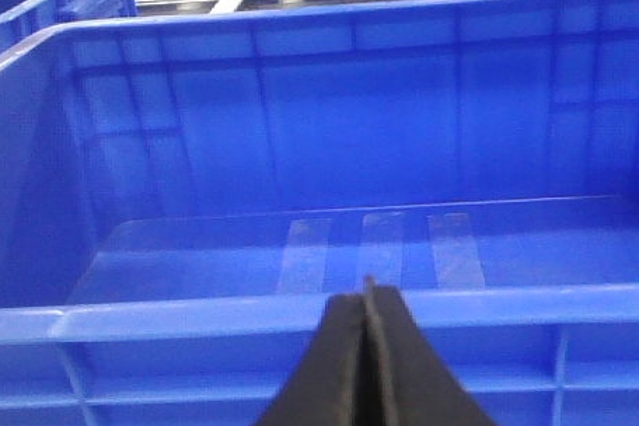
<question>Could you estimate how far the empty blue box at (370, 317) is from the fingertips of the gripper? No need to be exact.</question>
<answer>0.02 metres</answer>
